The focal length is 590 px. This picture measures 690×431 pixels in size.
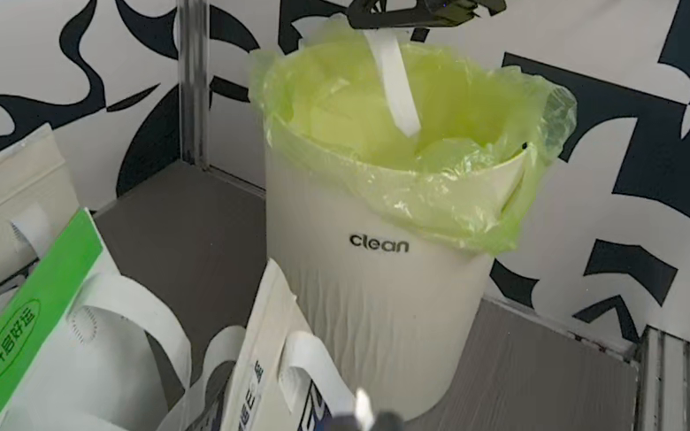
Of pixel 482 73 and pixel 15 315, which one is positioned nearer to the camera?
pixel 15 315

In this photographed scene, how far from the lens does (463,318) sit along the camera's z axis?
1.936ft

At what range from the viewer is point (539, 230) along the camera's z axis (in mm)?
790

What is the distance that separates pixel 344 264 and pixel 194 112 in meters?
0.546

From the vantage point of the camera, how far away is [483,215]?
46.5cm

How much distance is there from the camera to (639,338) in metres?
0.798

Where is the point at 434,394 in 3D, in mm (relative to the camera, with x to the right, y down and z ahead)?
(94, 166, 644)

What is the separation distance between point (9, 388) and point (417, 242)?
0.945ft

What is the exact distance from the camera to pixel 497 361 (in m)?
0.721

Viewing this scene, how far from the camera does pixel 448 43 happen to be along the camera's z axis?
2.380 feet

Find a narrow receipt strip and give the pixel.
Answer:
[393, 88]

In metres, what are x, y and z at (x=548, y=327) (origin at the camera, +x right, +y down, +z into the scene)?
(0.258, 0.125, 0.773)

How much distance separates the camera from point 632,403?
699 mm

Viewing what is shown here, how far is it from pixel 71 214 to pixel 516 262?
1.859 ft

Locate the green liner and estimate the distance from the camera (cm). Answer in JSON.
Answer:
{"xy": [499, 194], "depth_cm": 46.8}

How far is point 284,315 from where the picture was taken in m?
0.424

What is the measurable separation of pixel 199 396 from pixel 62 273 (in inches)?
4.89

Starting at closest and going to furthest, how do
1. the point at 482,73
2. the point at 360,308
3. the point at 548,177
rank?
the point at 360,308 → the point at 482,73 → the point at 548,177

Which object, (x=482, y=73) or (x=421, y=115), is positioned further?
(x=421, y=115)
